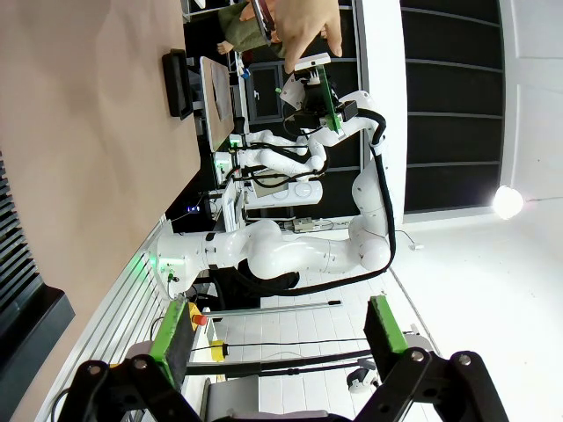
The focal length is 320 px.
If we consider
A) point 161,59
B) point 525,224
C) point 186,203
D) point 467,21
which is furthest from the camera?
point 525,224

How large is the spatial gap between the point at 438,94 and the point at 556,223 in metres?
2.851

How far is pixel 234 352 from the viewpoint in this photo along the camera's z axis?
10.167 ft

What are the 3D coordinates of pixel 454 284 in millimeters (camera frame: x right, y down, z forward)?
(2207, 876, 3595)

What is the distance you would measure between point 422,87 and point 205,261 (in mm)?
4714

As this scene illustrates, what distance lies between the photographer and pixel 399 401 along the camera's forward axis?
7.7cm

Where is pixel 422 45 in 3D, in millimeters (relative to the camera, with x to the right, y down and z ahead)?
(2185, -2635, 4103)

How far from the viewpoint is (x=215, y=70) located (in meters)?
2.091

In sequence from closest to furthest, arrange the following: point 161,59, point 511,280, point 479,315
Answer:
1. point 161,59
2. point 479,315
3. point 511,280

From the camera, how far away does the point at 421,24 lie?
3957mm

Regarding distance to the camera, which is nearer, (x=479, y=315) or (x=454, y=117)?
(x=479, y=315)

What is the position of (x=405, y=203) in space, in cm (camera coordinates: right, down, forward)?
(212.5, -20.8, 515.8)

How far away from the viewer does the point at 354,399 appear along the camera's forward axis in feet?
7.913

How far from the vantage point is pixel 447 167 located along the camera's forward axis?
4.911m

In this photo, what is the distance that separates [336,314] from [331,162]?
243.8cm

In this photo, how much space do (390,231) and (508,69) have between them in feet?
17.817

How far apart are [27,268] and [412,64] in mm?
5171

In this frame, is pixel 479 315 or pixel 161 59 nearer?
pixel 161 59

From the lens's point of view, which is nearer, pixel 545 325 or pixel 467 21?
pixel 545 325

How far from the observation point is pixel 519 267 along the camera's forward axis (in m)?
3.584

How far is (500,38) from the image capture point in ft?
12.939

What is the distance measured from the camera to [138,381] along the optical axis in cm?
8.5

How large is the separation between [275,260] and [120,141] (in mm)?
555
